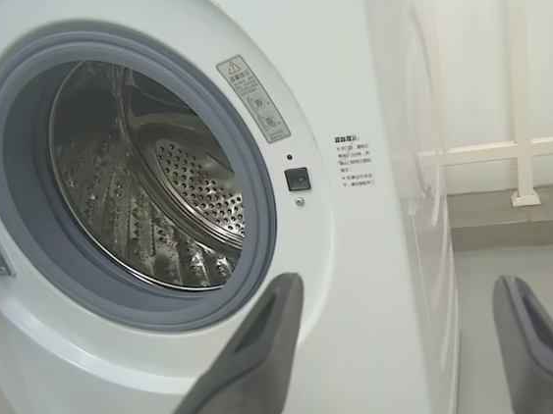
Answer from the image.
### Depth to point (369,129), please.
The camera is 39.0 centimetres from point (369,129).

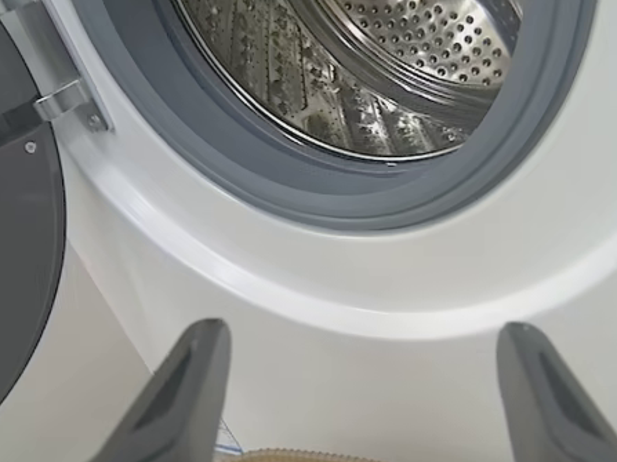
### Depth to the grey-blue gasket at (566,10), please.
The camera is 29.4 centimetres from the grey-blue gasket at (566,10).

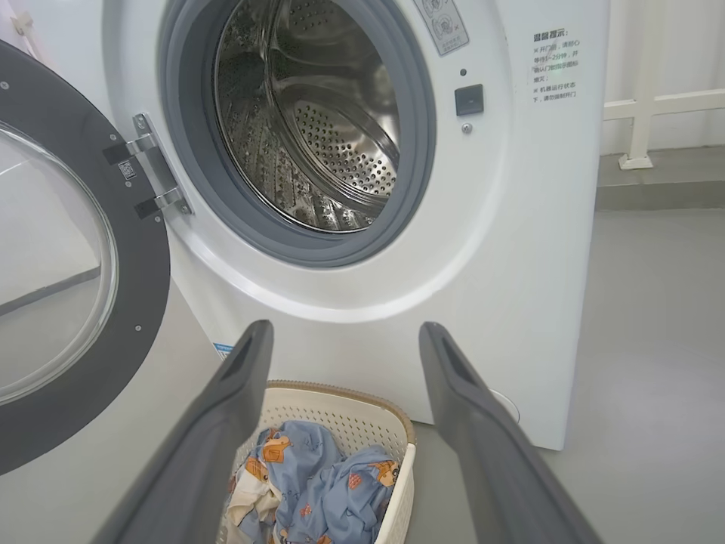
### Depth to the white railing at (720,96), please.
The camera is 83.4 centimetres from the white railing at (720,96).

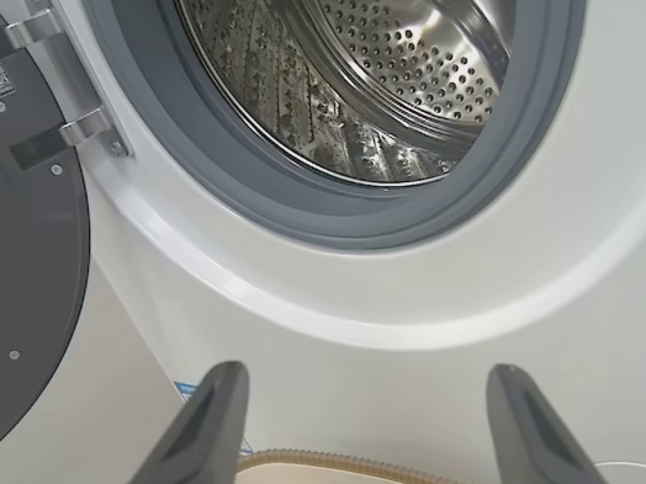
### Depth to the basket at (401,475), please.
The camera is 44.9 centimetres from the basket at (401,475).

